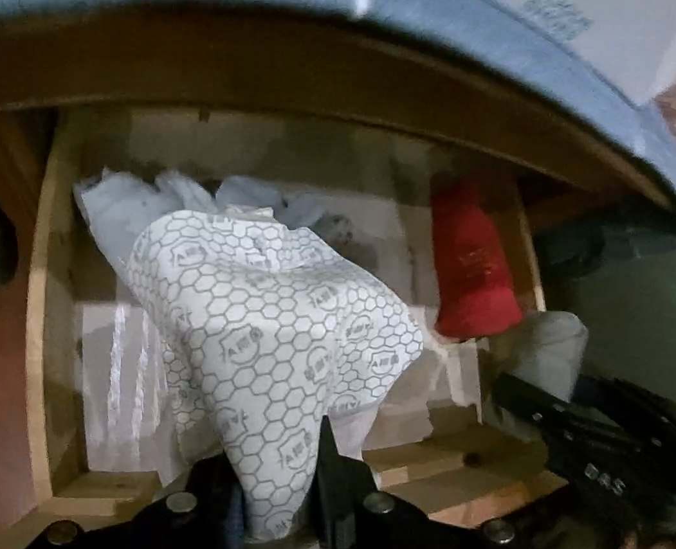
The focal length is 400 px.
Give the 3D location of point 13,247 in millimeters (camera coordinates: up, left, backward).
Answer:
(37, 312, -291)

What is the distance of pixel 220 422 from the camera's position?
0.088m

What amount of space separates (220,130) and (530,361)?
29.0 centimetres

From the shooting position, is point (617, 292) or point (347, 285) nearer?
point (347, 285)

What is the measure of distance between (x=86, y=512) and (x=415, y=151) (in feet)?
1.334

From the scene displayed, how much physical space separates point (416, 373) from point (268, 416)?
0.254 metres

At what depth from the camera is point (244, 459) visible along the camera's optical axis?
86mm

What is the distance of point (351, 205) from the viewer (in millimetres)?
342

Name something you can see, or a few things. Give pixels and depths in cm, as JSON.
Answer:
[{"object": "open drawer", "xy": [38, 326], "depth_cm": 16.4}, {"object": "white hexagon-print underwear", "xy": [266, 339], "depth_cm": 9.3}]

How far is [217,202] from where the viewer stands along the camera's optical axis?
26.7cm

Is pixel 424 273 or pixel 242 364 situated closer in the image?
pixel 242 364

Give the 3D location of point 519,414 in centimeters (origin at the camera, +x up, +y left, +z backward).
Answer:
(-7.4, -10.4, -19.5)

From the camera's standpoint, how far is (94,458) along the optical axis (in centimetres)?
21.0

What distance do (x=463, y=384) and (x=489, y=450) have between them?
3.55 inches

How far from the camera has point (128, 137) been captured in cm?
28.0

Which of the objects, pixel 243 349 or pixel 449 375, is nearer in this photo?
pixel 243 349

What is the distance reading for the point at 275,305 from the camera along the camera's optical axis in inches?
3.89

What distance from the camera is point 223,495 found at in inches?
3.07
